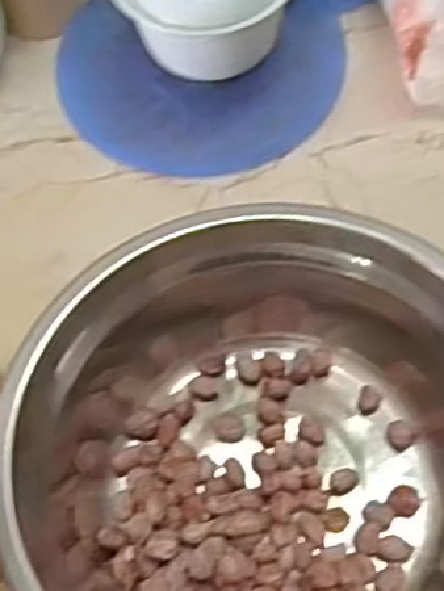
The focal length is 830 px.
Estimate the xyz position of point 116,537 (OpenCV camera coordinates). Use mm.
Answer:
(-41, 95, 322)

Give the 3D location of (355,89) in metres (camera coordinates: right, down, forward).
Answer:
(0.071, -0.108, 0.447)

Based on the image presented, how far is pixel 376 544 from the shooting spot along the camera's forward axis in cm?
32.0

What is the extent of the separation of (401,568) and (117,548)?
0.11 m

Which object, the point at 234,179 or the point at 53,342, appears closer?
the point at 53,342

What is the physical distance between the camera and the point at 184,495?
33.1 cm

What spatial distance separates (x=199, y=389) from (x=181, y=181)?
117mm

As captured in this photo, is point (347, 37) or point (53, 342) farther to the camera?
point (347, 37)

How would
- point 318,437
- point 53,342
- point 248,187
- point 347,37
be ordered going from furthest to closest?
point 347,37
point 248,187
point 318,437
point 53,342

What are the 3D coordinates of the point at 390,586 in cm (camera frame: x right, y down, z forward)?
(6.5, 11.2, 31.3)

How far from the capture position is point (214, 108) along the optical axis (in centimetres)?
44.5

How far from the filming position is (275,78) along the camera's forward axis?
0.45m

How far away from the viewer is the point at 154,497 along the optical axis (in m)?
0.33

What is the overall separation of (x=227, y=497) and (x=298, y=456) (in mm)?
35

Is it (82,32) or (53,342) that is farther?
(82,32)

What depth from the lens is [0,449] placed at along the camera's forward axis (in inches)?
11.34

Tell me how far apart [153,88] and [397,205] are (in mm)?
146

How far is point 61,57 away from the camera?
46.8cm

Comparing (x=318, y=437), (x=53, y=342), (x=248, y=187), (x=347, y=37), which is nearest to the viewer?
(x=53, y=342)

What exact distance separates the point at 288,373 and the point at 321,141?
0.451 feet

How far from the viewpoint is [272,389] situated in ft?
1.17

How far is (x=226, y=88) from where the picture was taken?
17.73 inches

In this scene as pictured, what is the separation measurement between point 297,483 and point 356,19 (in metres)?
0.27
